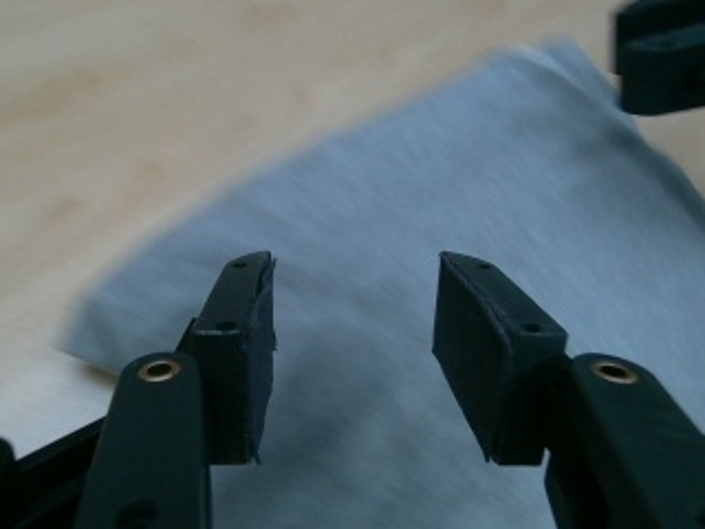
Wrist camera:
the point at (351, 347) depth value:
16.6cm
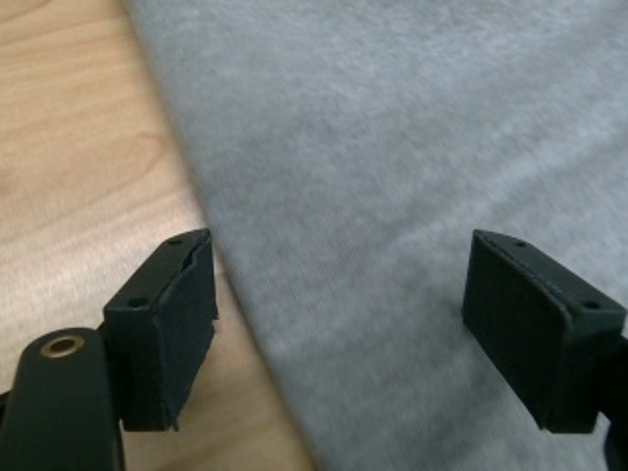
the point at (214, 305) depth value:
10.7cm
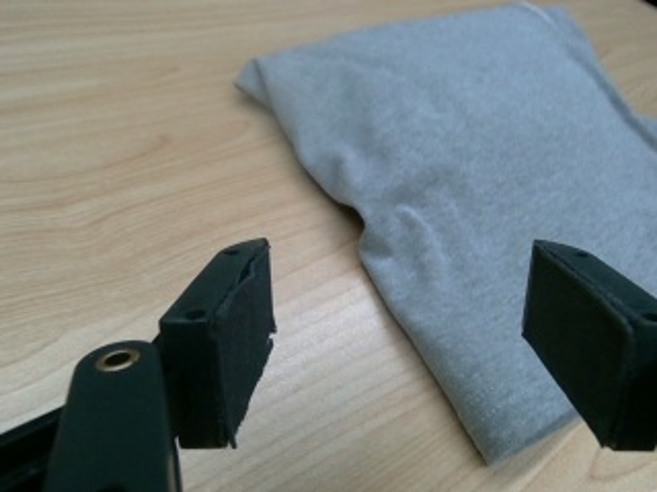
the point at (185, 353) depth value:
7.1cm
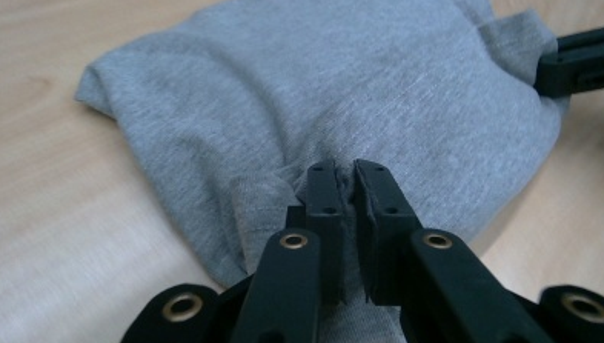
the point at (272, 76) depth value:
14.9cm
